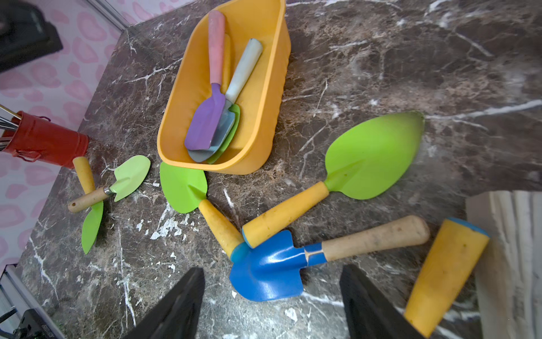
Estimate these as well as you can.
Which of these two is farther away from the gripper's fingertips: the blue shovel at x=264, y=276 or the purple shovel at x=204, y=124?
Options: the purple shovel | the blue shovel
the purple shovel
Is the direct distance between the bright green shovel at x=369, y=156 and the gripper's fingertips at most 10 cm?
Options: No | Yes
No
